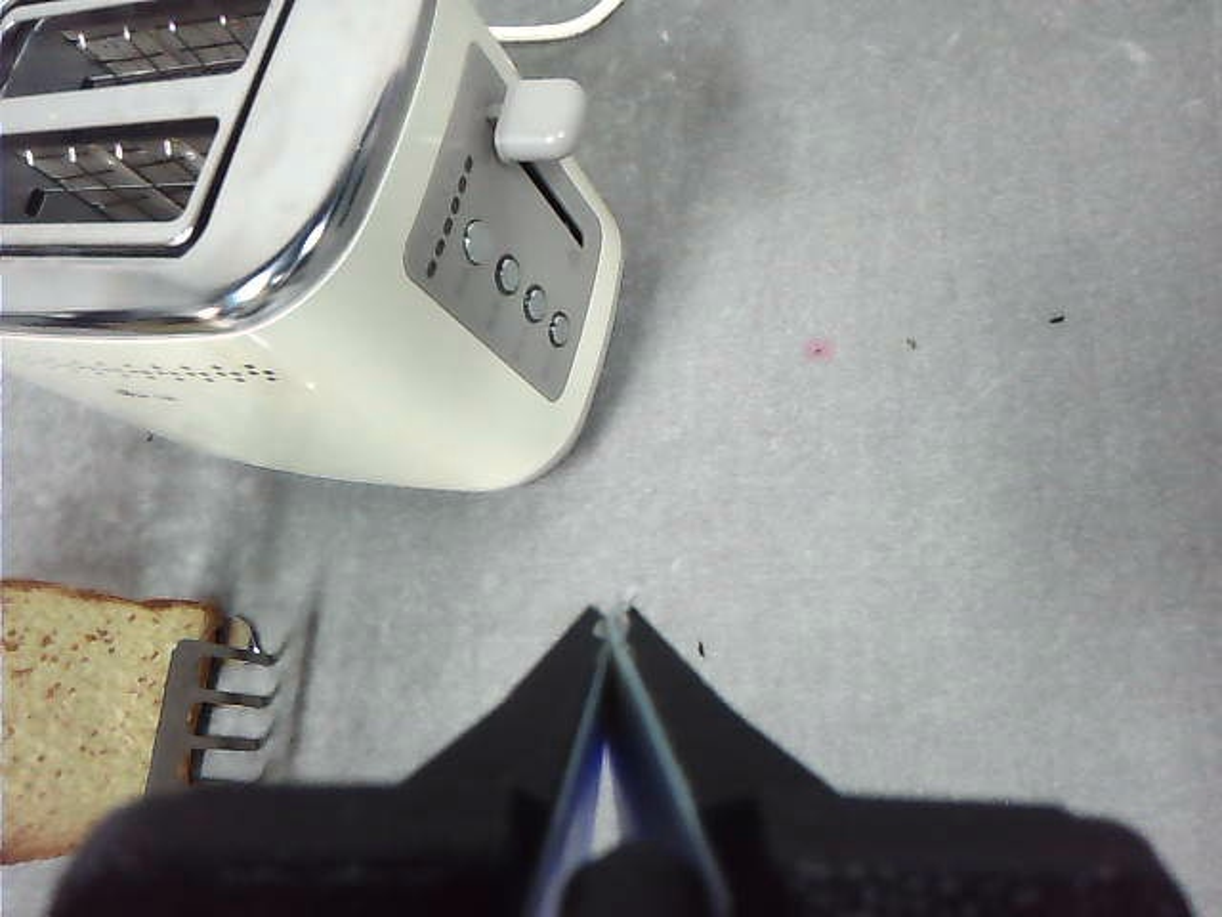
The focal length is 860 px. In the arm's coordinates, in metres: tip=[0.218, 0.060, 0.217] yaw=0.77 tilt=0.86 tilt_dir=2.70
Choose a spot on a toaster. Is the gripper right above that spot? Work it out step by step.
Toaster: pixel (312, 243)
Spot straight below the gripper: (833, 745)
Offset right in the picture ≈ -0.099 m
Offset up in the picture ≈ 0.112 m
Picture right, in the arm's axes = (cos(yaw), sin(yaw)) = (cos(0.77), sin(0.77)) = (0.718, 0.696)
Picture up, in the arm's axes = (-sin(yaw), cos(yaw)) = (-0.696, 0.718)
Move = offset right · picture right + offset up · picture up = -0.099 · (0.718, 0.696) + 0.112 · (-0.696, 0.718) = (-0.149, 0.012) m
Target = tip + move = (0.218, 0.060) + (-0.149, 0.012) = (0.069, 0.072) m
Distance to move = √((-0.149)² + 0.012²) = 0.149 m
Lined up (within 0.02 m)? 0.149 ≥ 0.02, so no
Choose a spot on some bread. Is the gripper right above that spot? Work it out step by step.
Bread: pixel (86, 654)
Spot straight below the gripper: (833, 745)
Offset right in the picture ≈ -0.301 m
Offset up in the picture ≈ 0.037 m
Picture right, in the arm's axes = (cos(yaw), sin(yaw)) = (cos(0.77), sin(0.77)) = (0.718, 0.696)
Picture up, in the arm's axes = (-sin(yaw), cos(yaw)) = (-0.696, 0.718)
Move = offset right · picture right + offset up · picture up = -0.301 · (0.718, 0.696) + 0.037 · (-0.696, 0.718) = (-0.242, -0.183) m
Target = tip + move = (0.218, 0.060) + (-0.242, -0.183) = (-0.024, -0.123) m
Distance to move = √((-0.242)² + (-0.183)²) = 0.303 m
Lined up (within 0.02 m)? 0.303 ≥ 0.02, so no
